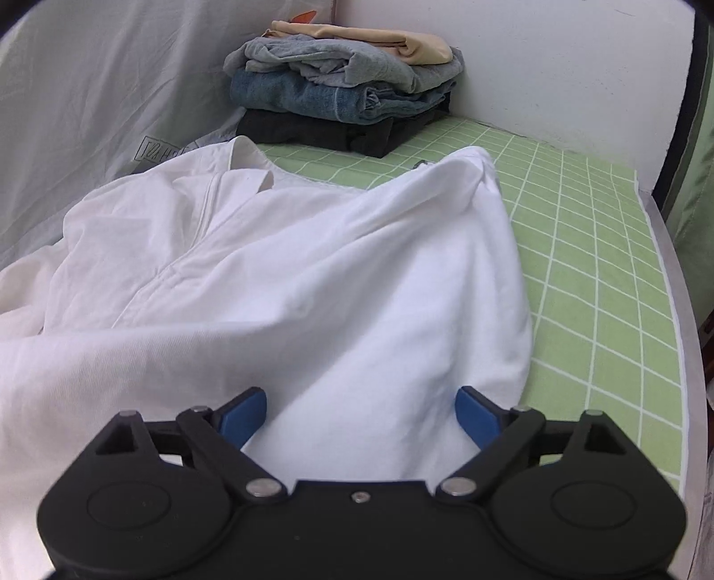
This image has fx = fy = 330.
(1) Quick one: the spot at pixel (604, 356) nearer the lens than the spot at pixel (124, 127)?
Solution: Yes
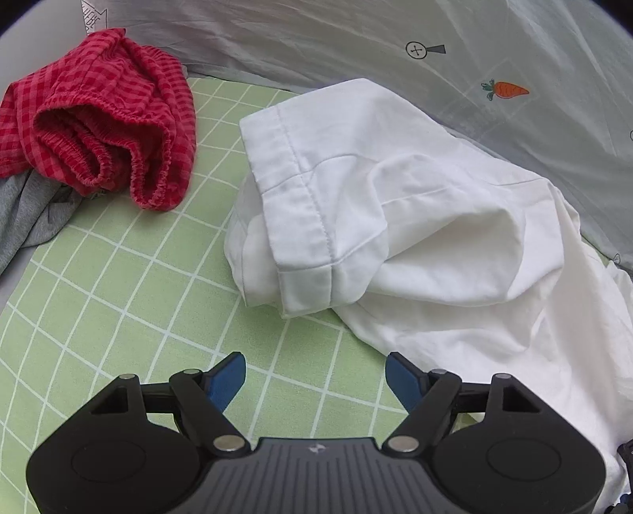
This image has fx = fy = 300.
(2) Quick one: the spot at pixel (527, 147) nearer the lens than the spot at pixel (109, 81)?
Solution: No
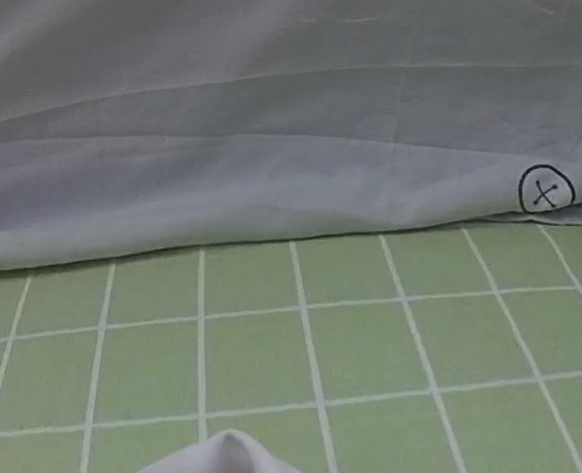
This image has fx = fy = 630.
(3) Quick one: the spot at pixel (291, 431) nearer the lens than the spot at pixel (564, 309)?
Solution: Yes
